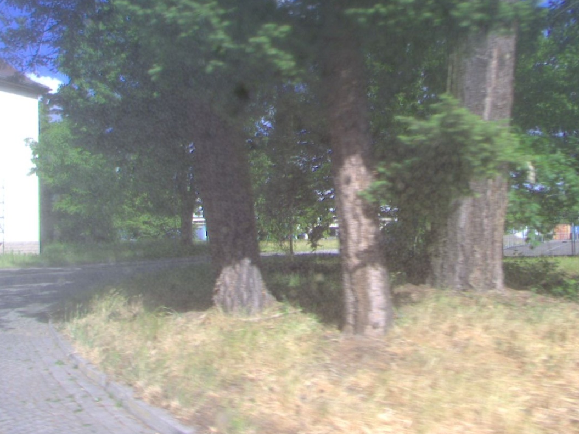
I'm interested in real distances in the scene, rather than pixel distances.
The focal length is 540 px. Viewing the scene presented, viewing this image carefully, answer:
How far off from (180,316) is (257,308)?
110 centimetres

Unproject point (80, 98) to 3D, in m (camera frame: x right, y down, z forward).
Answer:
(-2.92, -1.59, 7.64)

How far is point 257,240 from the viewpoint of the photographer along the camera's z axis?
23.1 feet

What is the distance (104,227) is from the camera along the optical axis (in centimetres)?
5368

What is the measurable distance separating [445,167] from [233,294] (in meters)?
3.04

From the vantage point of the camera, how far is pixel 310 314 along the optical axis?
22.4 feet

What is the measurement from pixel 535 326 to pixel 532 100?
491 cm

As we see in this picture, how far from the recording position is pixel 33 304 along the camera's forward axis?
42.8 feet

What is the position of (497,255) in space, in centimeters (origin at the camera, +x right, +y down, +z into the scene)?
(287, 52, 736)

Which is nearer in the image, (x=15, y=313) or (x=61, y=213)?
(x=15, y=313)

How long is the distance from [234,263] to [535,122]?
6.03 m

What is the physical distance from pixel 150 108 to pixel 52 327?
12.9ft

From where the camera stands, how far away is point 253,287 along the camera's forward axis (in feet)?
22.6

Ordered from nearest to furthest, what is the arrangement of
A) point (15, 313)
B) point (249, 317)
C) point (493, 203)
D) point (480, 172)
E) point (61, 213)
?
point (480, 172), point (249, 317), point (493, 203), point (15, 313), point (61, 213)

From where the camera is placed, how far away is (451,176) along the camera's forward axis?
16.9ft

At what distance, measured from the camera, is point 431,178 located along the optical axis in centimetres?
558

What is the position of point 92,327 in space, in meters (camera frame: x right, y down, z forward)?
(-2.78, 1.51, 7.66)

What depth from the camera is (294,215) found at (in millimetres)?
23207

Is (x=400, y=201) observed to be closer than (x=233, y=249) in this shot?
Yes

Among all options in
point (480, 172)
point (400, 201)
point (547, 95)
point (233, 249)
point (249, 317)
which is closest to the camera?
point (480, 172)

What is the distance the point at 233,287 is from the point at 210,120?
207 centimetres

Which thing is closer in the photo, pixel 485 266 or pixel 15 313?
pixel 485 266

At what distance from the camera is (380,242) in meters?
5.72
